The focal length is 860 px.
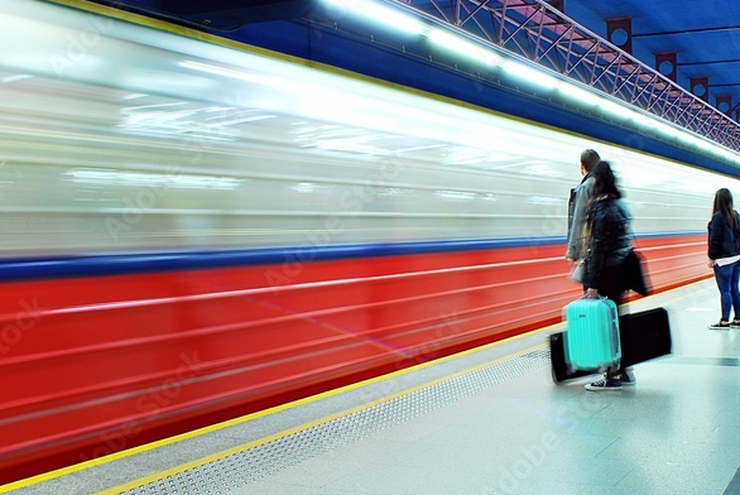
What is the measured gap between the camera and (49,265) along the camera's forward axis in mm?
4103

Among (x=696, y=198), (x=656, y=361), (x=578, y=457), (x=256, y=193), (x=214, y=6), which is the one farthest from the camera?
(x=696, y=198)

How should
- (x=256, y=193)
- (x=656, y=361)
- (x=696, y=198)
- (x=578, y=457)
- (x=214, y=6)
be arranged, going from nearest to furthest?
(x=578, y=457) → (x=256, y=193) → (x=656, y=361) → (x=214, y=6) → (x=696, y=198)

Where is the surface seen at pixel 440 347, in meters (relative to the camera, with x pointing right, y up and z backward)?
(0.63, -0.89, -7.63)

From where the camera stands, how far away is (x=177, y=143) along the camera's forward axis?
16.1 ft

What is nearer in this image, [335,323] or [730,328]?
[335,323]

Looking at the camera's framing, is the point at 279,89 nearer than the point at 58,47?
No

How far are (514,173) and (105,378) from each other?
562 cm

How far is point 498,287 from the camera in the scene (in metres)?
8.73

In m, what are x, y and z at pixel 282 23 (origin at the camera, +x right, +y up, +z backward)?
(-0.95, 2.45, -9.43)

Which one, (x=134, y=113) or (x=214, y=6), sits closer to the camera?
(x=134, y=113)

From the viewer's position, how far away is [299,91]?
5907mm

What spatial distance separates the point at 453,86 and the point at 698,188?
843 cm

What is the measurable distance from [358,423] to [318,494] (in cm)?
126

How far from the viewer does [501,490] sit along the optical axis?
365 cm

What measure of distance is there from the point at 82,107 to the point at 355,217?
8.14 feet

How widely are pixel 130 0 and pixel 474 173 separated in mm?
3522

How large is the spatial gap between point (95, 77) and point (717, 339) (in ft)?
19.7

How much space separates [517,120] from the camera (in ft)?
29.9

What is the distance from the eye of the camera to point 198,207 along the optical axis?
5.00 meters

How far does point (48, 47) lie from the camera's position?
424 centimetres

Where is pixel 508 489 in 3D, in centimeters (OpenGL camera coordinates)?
(59, -103, -367)

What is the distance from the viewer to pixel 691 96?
1651 centimetres
